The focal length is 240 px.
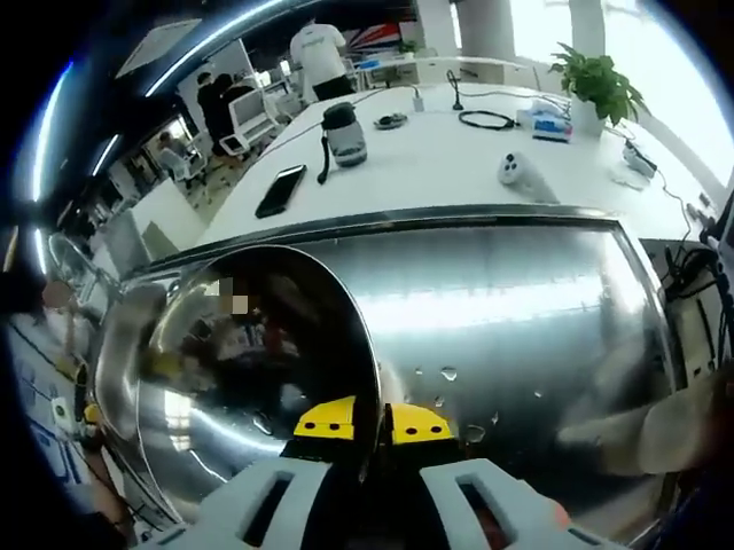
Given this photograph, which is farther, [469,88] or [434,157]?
[469,88]

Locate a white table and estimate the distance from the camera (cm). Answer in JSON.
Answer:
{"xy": [459, 155], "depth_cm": 42.1}

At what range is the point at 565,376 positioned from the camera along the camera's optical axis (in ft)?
0.460

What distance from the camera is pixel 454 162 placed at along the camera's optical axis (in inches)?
16.03

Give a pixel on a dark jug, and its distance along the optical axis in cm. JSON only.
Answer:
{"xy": [342, 134], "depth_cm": 40.2}

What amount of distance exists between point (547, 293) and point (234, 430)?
0.296 m

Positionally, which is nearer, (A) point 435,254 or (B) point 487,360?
(B) point 487,360

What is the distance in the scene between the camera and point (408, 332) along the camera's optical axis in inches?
7.57

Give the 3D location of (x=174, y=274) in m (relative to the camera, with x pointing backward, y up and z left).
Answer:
(-0.335, 0.016, 0.381)

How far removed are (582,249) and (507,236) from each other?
0.095m

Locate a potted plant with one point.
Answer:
[596,80]

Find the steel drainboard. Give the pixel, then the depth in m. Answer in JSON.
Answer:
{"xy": [516, 298], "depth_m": 0.188}

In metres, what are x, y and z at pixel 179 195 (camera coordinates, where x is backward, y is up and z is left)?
(-1.415, 0.730, 1.661)

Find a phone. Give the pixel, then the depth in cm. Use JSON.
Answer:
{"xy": [279, 189], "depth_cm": 45.5}

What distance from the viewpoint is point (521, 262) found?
0.678 ft

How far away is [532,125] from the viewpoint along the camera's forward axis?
42.4 cm

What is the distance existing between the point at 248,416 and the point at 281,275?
12.7cm

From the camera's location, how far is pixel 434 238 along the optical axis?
0.242m

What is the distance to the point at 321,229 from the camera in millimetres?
272

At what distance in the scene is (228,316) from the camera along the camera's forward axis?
16.6 centimetres

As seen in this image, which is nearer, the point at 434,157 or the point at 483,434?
the point at 483,434

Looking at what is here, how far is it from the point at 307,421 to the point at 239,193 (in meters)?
0.626

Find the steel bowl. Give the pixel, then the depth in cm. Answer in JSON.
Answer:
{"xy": [247, 367], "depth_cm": 17.3}
